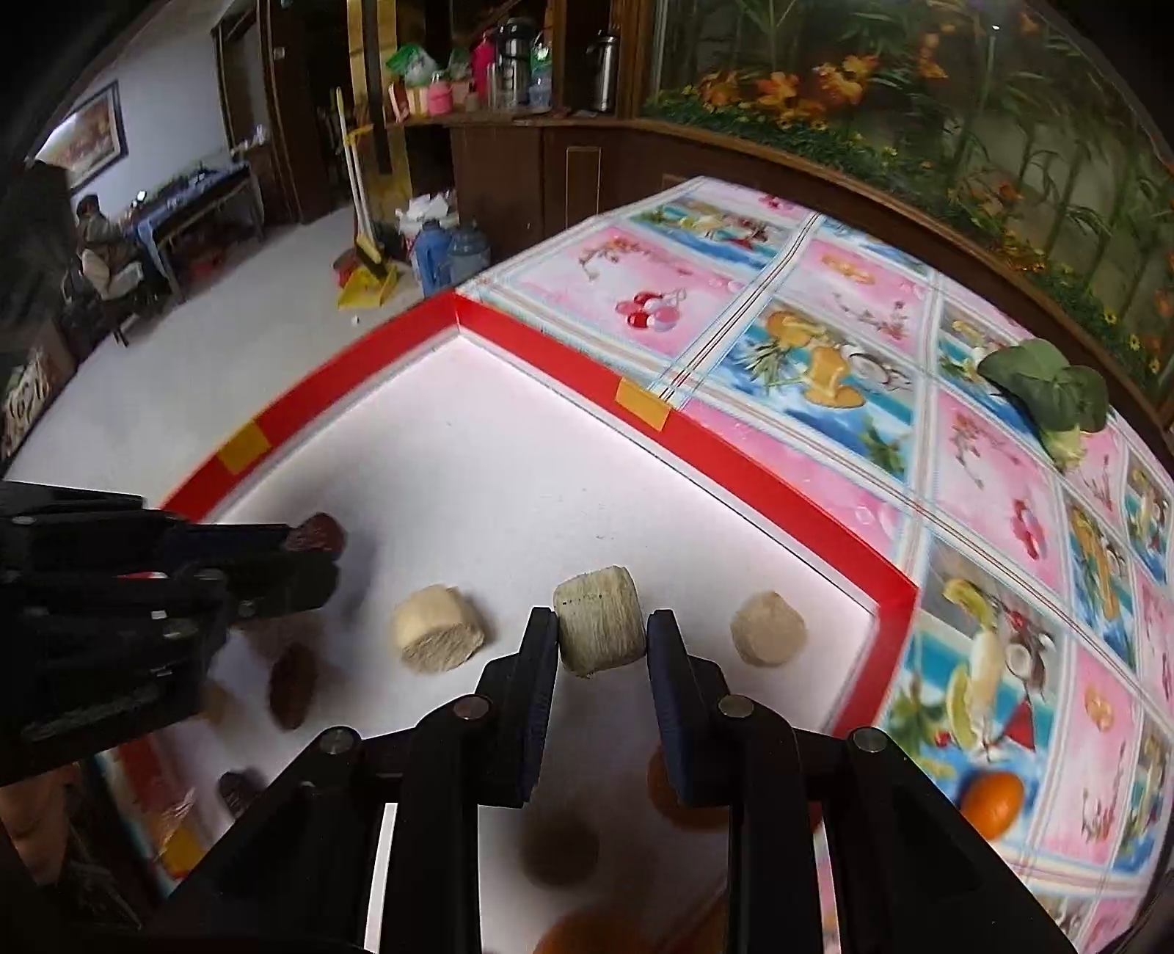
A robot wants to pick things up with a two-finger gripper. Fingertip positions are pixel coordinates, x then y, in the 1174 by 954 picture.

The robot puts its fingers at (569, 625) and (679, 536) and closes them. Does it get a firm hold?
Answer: No

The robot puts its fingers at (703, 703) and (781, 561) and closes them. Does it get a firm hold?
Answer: Yes

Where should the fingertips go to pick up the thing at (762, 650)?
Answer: [[721, 586], [798, 688]]

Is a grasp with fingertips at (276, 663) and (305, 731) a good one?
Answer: No

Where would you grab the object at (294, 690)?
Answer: [[252, 679], [334, 701]]

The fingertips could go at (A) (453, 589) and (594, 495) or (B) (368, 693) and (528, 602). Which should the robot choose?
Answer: B

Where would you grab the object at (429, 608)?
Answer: [[417, 587], [469, 691]]

